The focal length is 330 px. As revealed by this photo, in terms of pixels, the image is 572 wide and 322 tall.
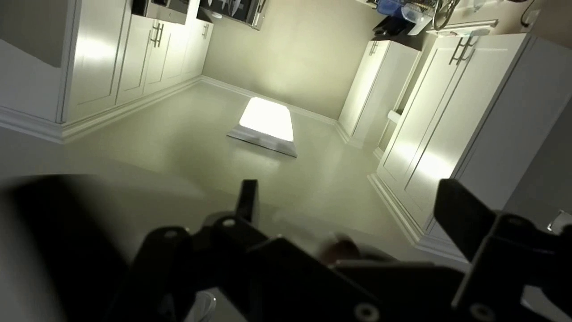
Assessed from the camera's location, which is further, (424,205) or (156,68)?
(156,68)

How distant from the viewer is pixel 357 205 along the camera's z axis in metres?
2.02

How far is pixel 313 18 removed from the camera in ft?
13.12

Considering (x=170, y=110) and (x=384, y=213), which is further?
(x=170, y=110)

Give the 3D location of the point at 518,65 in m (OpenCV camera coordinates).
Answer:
(1.057, -0.440, 1.506)

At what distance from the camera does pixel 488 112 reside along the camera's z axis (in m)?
1.56

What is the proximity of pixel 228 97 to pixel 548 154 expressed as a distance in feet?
9.65

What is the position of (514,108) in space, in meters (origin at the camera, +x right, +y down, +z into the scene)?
(1.072, -0.255, 1.553)

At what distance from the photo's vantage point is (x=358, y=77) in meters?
4.12

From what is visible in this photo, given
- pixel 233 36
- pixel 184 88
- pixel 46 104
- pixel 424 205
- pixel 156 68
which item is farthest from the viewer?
pixel 233 36

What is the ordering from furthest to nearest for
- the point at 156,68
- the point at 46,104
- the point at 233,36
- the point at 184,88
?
the point at 233,36
the point at 184,88
the point at 156,68
the point at 46,104

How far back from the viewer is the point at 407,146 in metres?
2.25

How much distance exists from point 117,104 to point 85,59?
0.50 meters

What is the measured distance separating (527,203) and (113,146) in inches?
80.44

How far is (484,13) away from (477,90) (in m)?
1.23

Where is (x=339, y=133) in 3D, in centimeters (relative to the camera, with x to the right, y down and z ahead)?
(62.6, -34.6, 400.3)

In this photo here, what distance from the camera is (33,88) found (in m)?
1.41

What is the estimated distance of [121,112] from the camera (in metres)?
2.00

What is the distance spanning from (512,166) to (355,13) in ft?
9.86

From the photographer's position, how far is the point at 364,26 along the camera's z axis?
4048 mm

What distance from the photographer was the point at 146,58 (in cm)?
217.8

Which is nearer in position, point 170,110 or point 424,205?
point 424,205

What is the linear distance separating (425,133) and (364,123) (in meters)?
1.64
